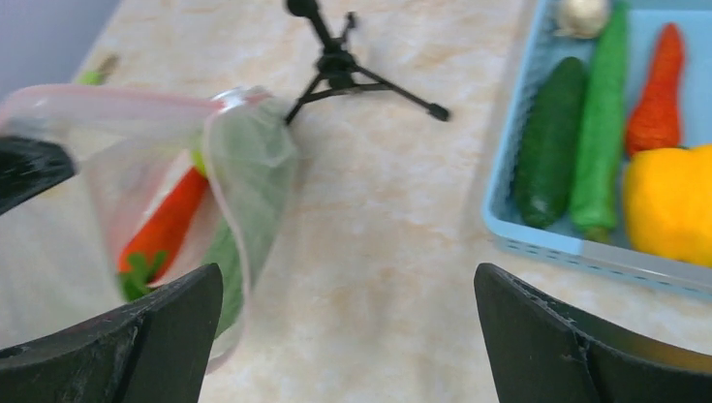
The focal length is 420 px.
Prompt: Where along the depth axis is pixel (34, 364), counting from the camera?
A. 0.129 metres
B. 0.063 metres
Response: B

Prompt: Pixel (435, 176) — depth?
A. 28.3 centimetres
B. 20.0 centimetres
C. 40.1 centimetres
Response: C

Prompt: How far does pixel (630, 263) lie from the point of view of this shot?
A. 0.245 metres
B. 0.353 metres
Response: A

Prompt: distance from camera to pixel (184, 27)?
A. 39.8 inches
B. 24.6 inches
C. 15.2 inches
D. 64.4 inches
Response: B

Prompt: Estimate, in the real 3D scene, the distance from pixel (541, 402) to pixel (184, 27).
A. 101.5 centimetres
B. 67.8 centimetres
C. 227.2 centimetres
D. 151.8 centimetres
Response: B

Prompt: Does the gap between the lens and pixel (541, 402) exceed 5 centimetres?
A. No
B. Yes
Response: B

